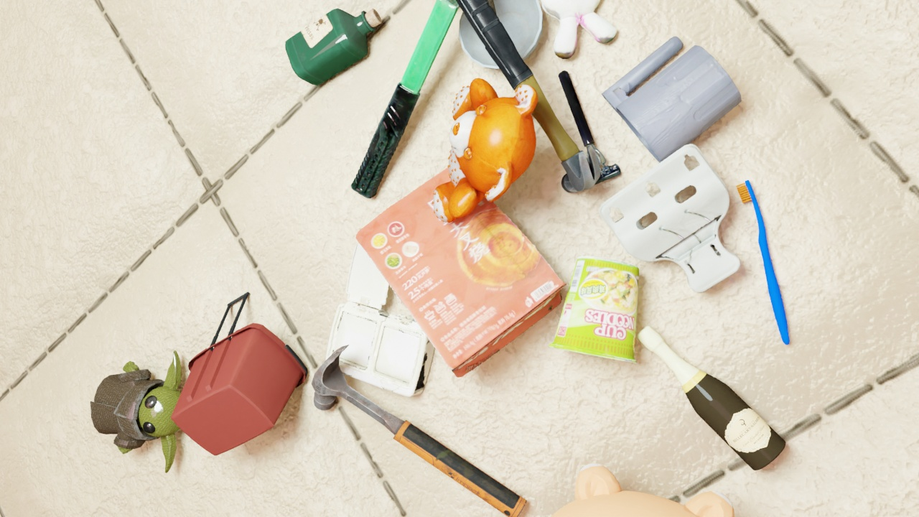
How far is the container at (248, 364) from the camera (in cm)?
92.3
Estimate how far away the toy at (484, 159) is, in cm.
72.2
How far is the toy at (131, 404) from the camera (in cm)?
100.4
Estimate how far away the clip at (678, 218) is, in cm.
73.4
